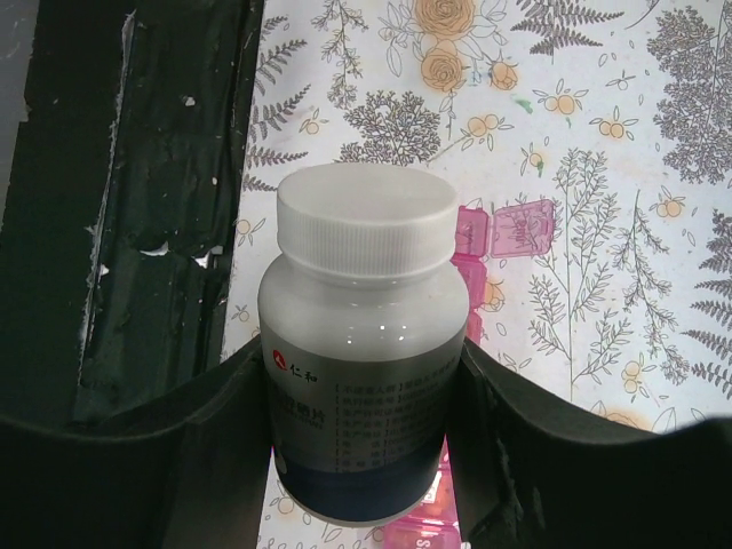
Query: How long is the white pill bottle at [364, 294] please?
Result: 90 millimetres
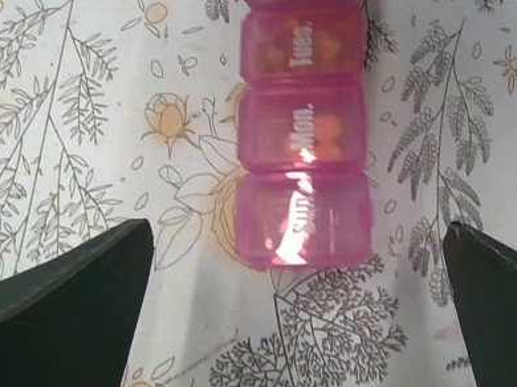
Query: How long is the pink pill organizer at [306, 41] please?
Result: 40 millimetres
